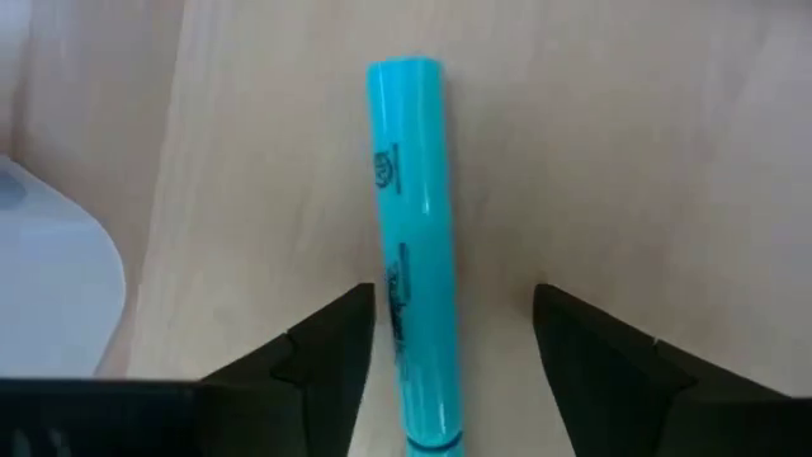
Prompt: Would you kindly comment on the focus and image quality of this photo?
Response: The image is somewhat soft and blurry, though the main shapes and colours are still easy to make out.

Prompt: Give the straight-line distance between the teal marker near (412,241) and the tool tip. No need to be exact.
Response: around 0.02 metres

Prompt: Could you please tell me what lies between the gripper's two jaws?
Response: A teal, marker-like cylinder

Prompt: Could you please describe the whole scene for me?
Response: A glossy teal, marker-like cylinder with dark printing lies on a pale, wood-like surface. Two black gripper jaws reach in from the bottom of the view, one on either side of it. Part of a rounded white object is visible at the left edge.

